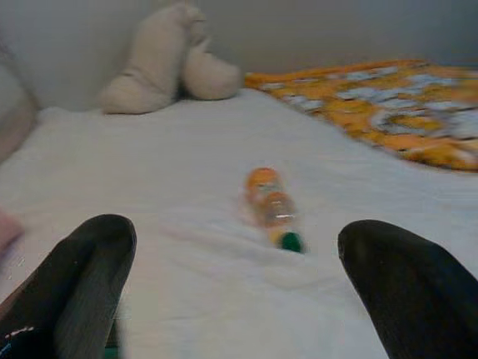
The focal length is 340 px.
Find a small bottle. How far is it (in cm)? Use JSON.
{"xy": [272, 206], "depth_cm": 49.6}
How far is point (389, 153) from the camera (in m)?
0.68
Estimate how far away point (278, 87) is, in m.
1.19
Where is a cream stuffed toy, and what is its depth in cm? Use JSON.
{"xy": [166, 59], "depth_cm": 108.6}
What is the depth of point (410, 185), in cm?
56.9
